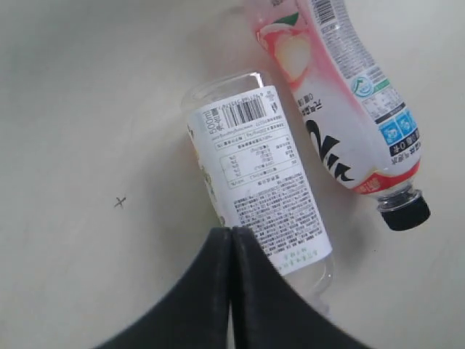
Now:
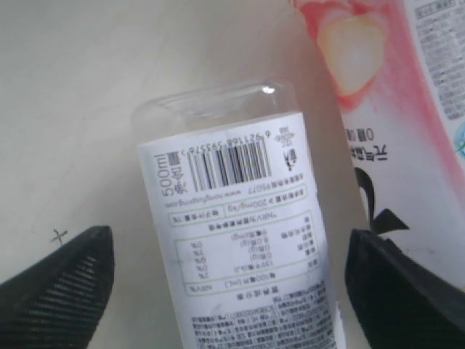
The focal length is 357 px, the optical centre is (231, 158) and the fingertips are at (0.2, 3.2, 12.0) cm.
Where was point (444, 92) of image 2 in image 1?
[341, 66]
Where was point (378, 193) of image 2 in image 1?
[321, 129]
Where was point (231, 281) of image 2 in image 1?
[253, 175]
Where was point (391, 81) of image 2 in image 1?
[316, 65]
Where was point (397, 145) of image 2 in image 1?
[325, 97]
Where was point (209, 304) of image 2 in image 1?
[243, 190]
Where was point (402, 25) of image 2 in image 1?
[316, 37]
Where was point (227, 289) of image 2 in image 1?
[251, 180]
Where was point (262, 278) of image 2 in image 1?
[269, 171]
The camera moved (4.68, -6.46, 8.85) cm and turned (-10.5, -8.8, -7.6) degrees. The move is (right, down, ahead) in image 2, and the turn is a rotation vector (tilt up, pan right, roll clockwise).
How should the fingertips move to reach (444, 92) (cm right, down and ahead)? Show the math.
In image 1: (341, 66)
Lens distortion: small
With the camera's turn undone = (341, 66) rotated by (10.5, 8.8, 7.6) degrees = (432, 5)
Parallax in y = 5 - 92 = -87 px
Pixels from centre = 5 - 158 = -153 px
Depth = (focal length * move down - pixels from centre * move ahead) / parallax = (357 * (-6.46) - (-153) * 8.85) / (-87) = (-2306.22 - (-1354.05)) / (-87) = -952.17 / (-87) = 10.9 cm
Right of the camera = (x - centre x) * depth / focal length = (444 - 231) * 10.9 / 357 = 6.5 cm
Down from the camera = (y - centre y) * depth / focal length = (92 - 158) * 10.9 / 357 = -2.0 cm
Offset = (right, down, depth) - fingertips = (6.5, -2.0, 10.9) - (0.2, 3.2, 12.0) = (6.3, -5.2, -1.1) cm
Would the fingertips close on that exact spot? no
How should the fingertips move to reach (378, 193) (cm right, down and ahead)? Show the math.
In image 1: (321, 129)
Lens distortion: small
With the camera's turn undone = (321, 129) rotated by (10.5, 8.8, 7.6) degrees = (394, 75)
Parallax in y = 75 - 193 = -118 px
Pixels from centre = 75 - 158 = -83 px
Depth = (focal length * move down - pixels from centre * move ahead) / parallax = (357 * (-6.46) - (-83) * 8.85) / (-118) = (-2306.22 - (-734.55)) / (-118) = -1571.67 / (-118) = 13.3 cm
Right of the camera = (x - centre x) * depth / focal length = (378 - 231) * 13.3 / 357 = 5.5 cm
Down from the camera = (y - centre y) * depth / focal length = (193 - 158) * 13.3 / 357 = 1.3 cm
Offset = (right, down, depth) - fingertips = (5.5, 1.3, 13.3) - (0.2, 3.2, 12.0) = (5.3, -1.9, 1.3) cm
Would the fingertips close on that exact spot? no
